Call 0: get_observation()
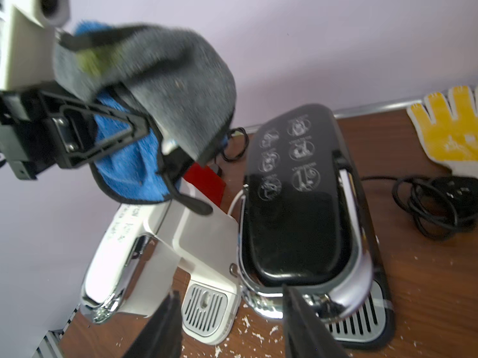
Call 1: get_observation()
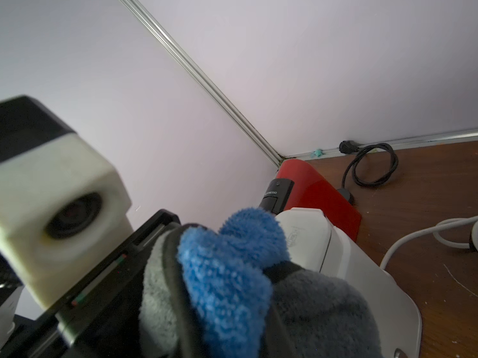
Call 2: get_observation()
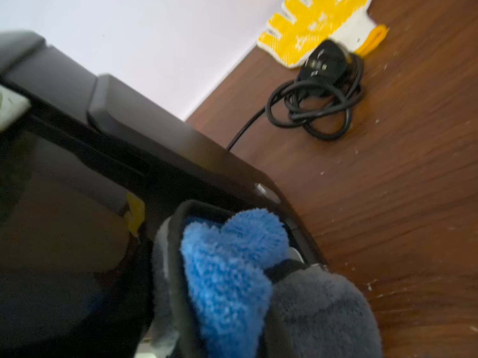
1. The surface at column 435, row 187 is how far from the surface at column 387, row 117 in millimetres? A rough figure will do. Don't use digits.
sixty-nine millimetres
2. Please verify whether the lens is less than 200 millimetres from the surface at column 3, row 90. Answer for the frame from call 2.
yes
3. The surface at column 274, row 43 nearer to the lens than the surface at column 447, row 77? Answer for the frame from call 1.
no
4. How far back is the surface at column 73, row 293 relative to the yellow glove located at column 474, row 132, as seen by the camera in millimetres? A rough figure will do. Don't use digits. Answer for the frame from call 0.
three hundred thirty-one millimetres
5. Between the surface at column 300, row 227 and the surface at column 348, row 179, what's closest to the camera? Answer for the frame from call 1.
the surface at column 300, row 227
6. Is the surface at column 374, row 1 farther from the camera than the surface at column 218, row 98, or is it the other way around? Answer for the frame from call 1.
the surface at column 218, row 98
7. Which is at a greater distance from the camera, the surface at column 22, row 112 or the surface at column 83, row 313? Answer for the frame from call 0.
the surface at column 83, row 313
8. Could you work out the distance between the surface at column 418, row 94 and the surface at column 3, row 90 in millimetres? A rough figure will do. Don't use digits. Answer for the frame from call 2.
two hundred seventy millimetres
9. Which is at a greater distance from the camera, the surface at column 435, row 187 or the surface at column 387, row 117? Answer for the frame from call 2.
the surface at column 387, row 117
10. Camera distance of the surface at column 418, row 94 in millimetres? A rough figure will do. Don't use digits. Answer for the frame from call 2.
one hundred ninety-two millimetres
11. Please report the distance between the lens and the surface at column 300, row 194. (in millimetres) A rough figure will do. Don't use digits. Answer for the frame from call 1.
four hundred three millimetres
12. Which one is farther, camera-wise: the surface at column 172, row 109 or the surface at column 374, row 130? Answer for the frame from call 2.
the surface at column 172, row 109
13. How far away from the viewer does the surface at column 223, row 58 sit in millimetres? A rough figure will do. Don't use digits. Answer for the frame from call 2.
four hundred forty millimetres
